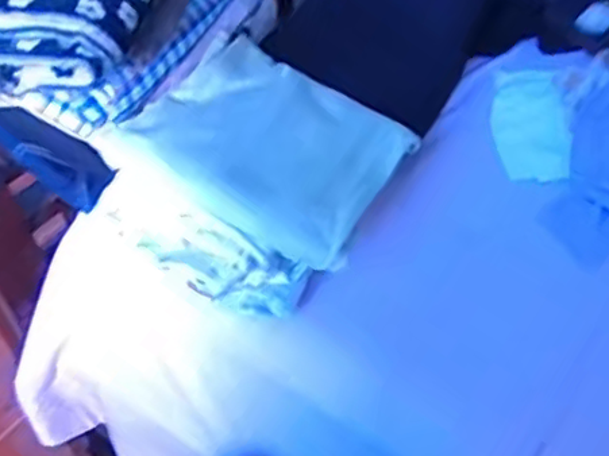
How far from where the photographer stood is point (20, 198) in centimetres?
87.4

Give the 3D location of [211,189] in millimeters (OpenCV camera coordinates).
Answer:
(-75, -31, 617)

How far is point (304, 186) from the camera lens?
2.069 feet

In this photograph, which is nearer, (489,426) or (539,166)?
(489,426)

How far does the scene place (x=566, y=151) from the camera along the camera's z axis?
2.499ft

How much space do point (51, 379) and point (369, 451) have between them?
421mm

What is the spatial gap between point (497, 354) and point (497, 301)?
4.8cm

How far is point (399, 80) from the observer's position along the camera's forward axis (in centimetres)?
100.4

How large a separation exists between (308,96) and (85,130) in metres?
0.200

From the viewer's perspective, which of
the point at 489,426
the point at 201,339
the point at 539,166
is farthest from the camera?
the point at 539,166

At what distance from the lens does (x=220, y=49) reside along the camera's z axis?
705mm

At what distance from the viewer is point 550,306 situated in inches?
25.89

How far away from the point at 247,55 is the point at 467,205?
25.3 cm

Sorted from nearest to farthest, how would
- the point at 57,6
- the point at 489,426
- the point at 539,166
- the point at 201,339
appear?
the point at 57,6 → the point at 489,426 → the point at 201,339 → the point at 539,166

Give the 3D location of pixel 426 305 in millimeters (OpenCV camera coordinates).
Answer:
(108, 69, 667)

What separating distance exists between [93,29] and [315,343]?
0.317m

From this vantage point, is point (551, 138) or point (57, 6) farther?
point (551, 138)

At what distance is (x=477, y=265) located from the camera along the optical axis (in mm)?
685

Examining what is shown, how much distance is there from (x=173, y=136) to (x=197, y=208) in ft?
0.208

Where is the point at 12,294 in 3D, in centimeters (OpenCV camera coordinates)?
(-32.7, 7.5, 86.8)

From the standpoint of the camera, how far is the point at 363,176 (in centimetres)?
64.7

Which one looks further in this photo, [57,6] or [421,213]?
[421,213]

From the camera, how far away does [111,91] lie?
62.0 centimetres
